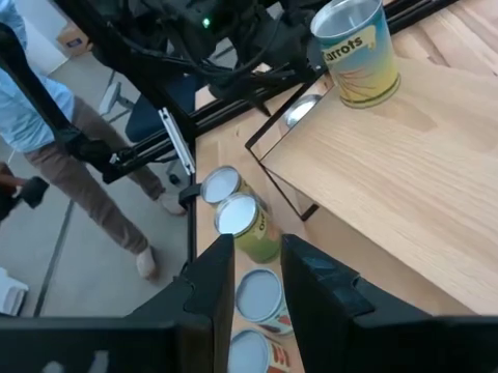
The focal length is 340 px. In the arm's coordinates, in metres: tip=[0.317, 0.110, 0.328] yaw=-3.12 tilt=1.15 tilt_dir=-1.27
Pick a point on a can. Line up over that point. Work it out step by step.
Can: at (349, 24)
Where the gripper would land: (389, 368)
Gap right in the picture: about 0.066 m, ignoring height (the point only appears left of the landing spot because of the viewpoint)
Gap up in the picture: about 0.291 m
Picture right, in the arm's axes = (cos(yaw), sin(yaw)) = (cos(-3.12), sin(-3.12)) = (-1.000, -0.022)
Picture up, in the arm's axes = (-sin(yaw), cos(yaw)) = (0.022, -1.000)
Move = gap right * picture right + gap up * picture up = 0.066 * (-1.000, -0.022) + 0.291 * (0.022, -1.000) = (-0.060, -0.292) m
New position = tip + move = (0.317, 0.110) + (-0.060, -0.292) = (0.257, -0.182) m
Length of the move = sqrt((-0.060)^2 + (-0.292)^2) = 0.298 m
Lined up to begin with (within 0.02 m)? 0.298 >= 0.02, so no
